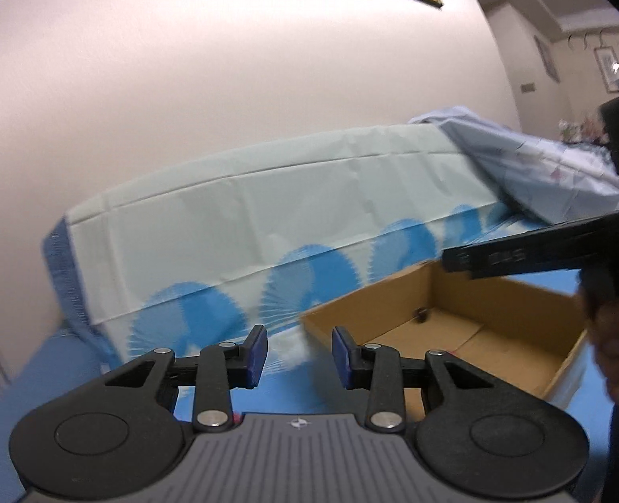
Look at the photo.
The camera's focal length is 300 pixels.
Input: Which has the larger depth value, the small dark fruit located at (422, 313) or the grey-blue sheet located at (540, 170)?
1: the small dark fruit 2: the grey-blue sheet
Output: 2
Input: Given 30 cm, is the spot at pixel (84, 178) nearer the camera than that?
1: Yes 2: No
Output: 2
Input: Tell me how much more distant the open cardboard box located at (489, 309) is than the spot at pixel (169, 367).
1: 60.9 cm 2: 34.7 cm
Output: 2
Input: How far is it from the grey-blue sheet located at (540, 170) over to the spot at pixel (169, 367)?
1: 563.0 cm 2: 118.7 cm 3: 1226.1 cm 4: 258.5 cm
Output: 2
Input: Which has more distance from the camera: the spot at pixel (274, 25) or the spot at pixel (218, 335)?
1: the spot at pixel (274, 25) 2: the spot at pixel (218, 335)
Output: 1
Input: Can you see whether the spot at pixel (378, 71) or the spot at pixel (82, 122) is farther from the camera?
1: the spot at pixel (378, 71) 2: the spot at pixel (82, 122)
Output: 1
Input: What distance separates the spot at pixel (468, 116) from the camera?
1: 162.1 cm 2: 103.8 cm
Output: 2
